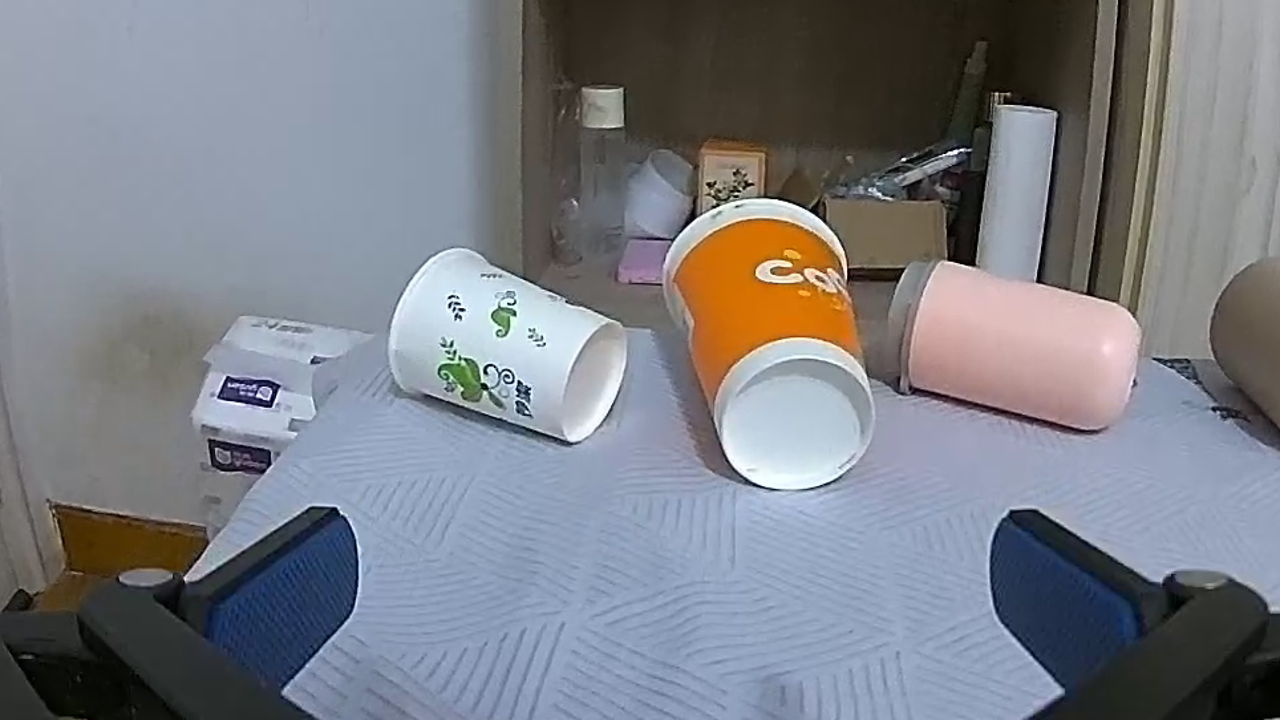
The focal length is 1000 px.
Which way, left or right in the camera's view, would the orange cup @ (757, 278) move if kicked on the side turned away from the white paper cup @ (477, 338)?
=> left
If the pink cup @ (979, 338) swapped spots with whatever lies at the centre of the frame, would the centre item head right or left?
=> right
Which way, right or left in the camera's view, would the white paper cup @ (477, 338) move if kicked on the side turned toward the orange cup @ (757, 278)?
=> left
